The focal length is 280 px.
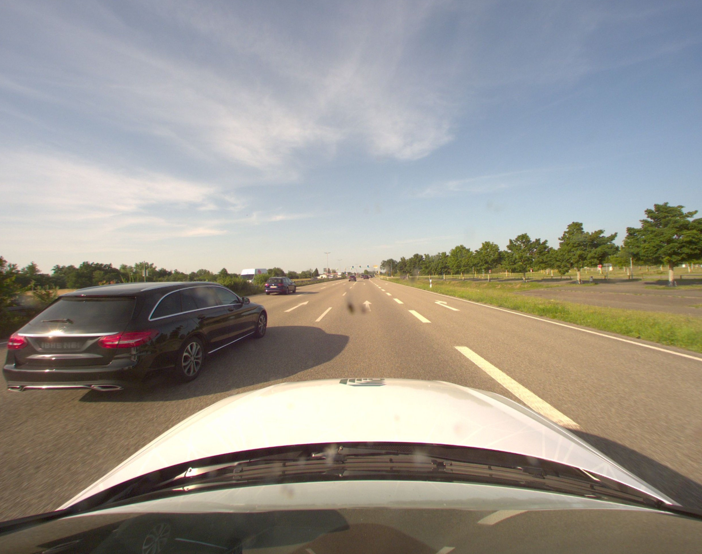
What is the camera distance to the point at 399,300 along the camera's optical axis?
1580cm

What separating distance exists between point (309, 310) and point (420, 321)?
206 inches

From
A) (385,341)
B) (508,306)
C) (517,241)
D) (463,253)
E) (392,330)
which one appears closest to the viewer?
(385,341)

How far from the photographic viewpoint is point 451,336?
662 centimetres

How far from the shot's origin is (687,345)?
5.35 metres

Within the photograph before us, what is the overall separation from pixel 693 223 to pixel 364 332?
3640 centimetres

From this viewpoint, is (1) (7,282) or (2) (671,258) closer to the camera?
(1) (7,282)

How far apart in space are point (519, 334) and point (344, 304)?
350 inches

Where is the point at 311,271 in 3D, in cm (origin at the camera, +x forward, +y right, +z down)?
(6023, -856, -123)

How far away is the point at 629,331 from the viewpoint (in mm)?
6565

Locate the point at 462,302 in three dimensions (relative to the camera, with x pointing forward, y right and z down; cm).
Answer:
(1457, 587, 132)

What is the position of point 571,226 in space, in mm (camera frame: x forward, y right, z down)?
(36128, 29374, -6643)

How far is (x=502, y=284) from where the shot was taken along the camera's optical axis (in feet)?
162

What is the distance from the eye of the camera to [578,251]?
111 ft

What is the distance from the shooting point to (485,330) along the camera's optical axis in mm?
7319

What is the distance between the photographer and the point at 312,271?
6025cm

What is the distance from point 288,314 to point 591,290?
32272mm

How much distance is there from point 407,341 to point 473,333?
2011mm

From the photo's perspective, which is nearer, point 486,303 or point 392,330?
point 392,330

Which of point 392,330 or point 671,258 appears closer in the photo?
point 392,330

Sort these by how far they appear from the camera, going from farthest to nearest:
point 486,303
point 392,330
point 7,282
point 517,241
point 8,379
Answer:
point 517,241, point 486,303, point 7,282, point 392,330, point 8,379

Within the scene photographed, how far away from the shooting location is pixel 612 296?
2353cm

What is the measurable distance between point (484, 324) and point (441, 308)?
3.90m
